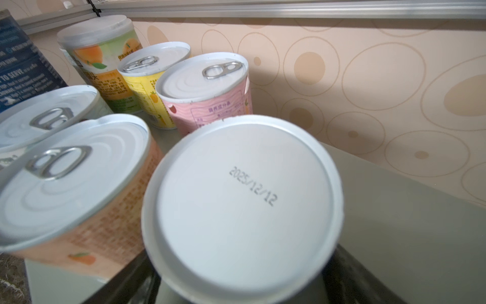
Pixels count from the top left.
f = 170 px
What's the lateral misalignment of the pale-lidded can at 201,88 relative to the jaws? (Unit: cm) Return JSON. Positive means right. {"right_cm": -2.9}
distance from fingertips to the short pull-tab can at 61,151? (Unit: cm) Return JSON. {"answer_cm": 11.0}
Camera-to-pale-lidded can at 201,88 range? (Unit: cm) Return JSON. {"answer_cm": 12.5}
